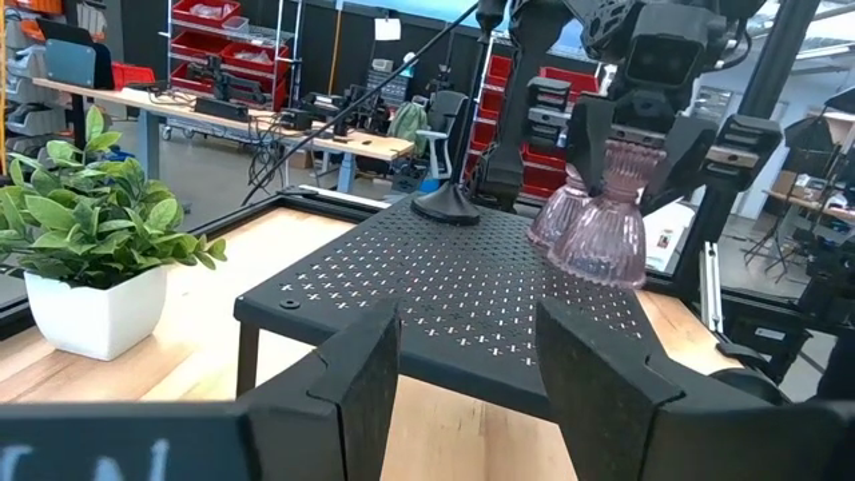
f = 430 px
Does the potted plant come before or after the image centre in a left-to-right scan?

before

Taking leftward in the camera view as positive, is the sideways position of the potted plant minus that of the gripper positive or negative?

positive

